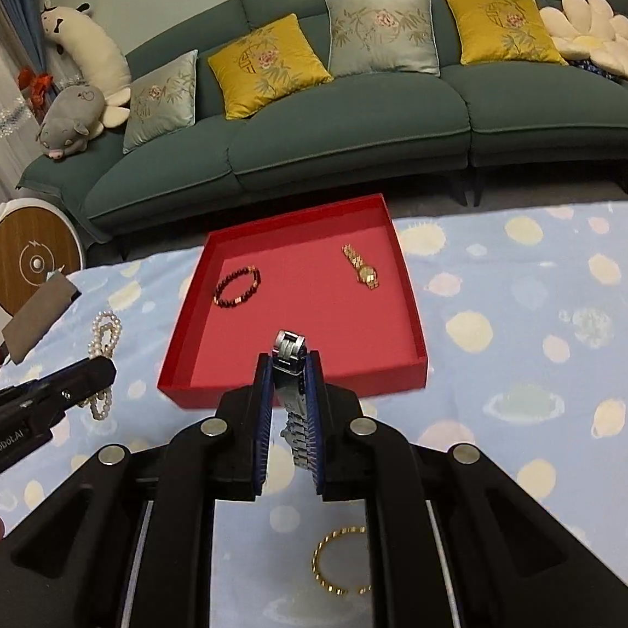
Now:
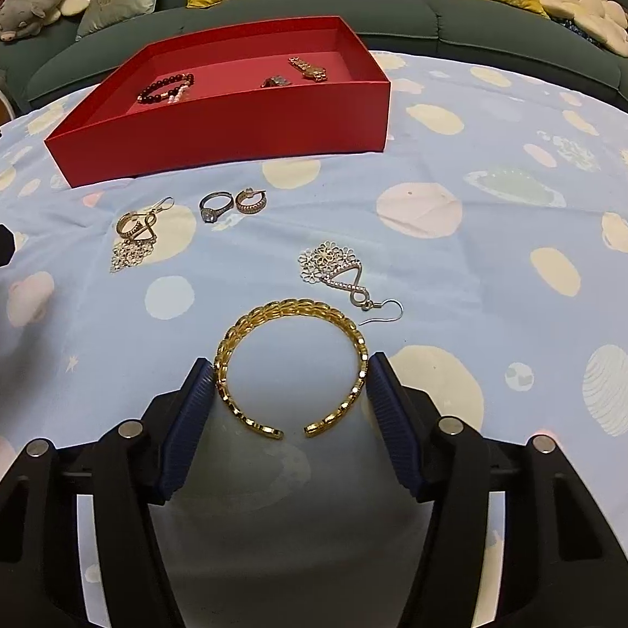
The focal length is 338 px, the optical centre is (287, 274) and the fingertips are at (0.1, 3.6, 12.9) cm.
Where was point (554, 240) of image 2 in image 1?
[544, 452]
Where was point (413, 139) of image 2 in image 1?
[448, 368]
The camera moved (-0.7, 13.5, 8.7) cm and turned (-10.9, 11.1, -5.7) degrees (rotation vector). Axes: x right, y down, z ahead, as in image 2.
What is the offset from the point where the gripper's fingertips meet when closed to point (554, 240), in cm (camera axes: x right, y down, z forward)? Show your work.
Same point in image 1: (544, 452)
Lens distortion: too large to triangulate
Depth by eye ≈ 14.7 cm
Right of the camera ≈ 15.2 cm
Down from the camera ≈ -1.9 cm
Offset = (right, down, depth) - fingertips = (15.2, -1.9, 14.7) - (0.1, 3.6, 12.9) = (15.1, -5.5, 1.8) cm
Is that point where the fingertips would close? no
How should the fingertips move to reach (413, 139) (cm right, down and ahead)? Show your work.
Same point in image 1: (448, 368)
Lens distortion: too large to triangulate
Depth by eye ≈ 21.2 cm
Right of the camera ≈ 8.8 cm
Down from the camera ≈ -9.5 cm
Offset = (right, down, depth) - fingertips = (8.8, -9.5, 21.2) - (0.1, 3.6, 12.9) = (8.7, -13.1, 8.3) cm
Is that point where the fingertips would close? no
